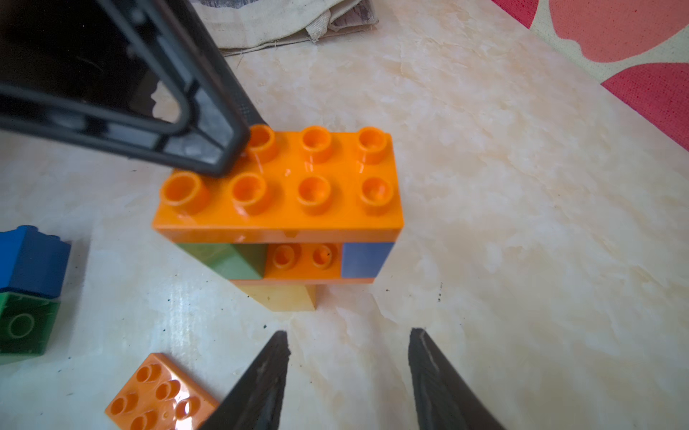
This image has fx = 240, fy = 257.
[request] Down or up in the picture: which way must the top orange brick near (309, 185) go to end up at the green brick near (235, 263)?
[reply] Down.
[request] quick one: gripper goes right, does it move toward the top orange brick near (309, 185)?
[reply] Nope.
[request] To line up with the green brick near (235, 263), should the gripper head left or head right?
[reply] Left.
